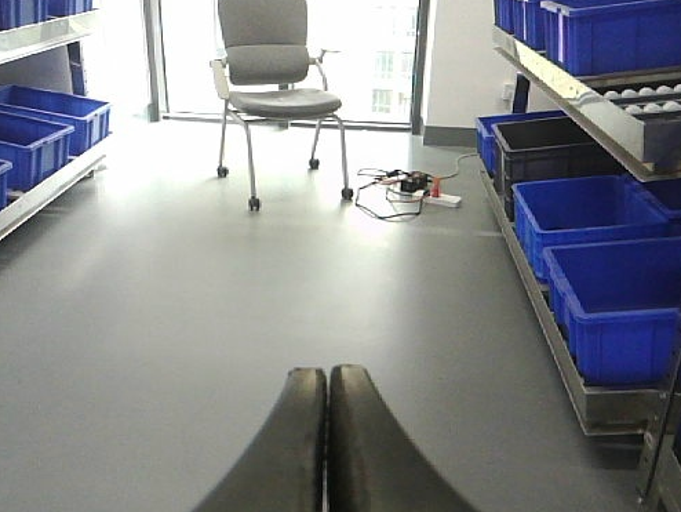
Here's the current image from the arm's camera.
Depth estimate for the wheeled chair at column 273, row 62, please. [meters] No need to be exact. 3.24 m
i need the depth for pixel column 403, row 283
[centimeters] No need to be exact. 233 cm
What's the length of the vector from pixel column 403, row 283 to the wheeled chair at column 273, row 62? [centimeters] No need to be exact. 146 cm
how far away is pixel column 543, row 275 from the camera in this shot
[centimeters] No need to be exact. 181 cm
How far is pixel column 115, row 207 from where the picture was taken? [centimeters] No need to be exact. 294 cm
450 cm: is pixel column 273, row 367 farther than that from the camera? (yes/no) No
